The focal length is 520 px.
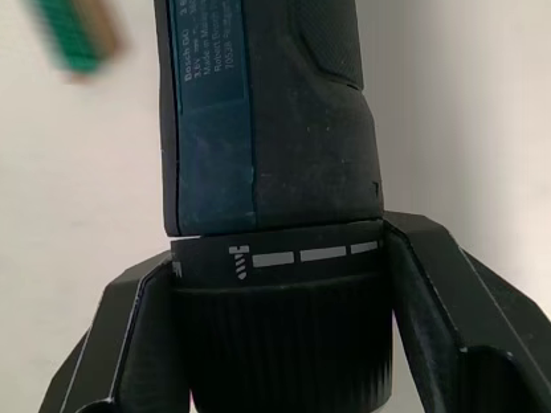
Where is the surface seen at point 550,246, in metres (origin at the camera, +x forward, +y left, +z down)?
(0.140, -0.072, 0.011)

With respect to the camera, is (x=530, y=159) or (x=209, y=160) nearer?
(x=209, y=160)

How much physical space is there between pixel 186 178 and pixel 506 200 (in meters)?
0.093

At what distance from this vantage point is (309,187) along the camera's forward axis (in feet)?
0.264

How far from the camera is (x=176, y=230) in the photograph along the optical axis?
86 millimetres

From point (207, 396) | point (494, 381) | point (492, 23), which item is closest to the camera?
point (494, 381)

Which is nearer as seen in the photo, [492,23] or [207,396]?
[207,396]

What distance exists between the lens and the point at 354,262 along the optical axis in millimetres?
81

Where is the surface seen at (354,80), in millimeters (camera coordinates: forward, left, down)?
(89, -13, -21)

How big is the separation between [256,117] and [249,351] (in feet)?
0.119

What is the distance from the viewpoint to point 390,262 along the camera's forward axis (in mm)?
87

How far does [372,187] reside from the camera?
3.43 inches

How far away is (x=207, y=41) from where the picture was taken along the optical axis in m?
0.083

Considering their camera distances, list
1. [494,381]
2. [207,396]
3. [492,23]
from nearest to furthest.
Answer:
[494,381] < [207,396] < [492,23]

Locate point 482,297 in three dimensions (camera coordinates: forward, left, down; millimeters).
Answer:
(69, -27, 12)

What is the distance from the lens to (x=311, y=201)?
0.080 metres

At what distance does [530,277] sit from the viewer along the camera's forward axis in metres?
0.142

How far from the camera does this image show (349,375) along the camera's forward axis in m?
0.082

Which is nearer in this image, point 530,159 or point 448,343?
point 448,343

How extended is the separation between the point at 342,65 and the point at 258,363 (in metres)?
0.050

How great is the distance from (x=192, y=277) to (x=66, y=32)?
0.418 feet

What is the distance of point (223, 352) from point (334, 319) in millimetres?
18
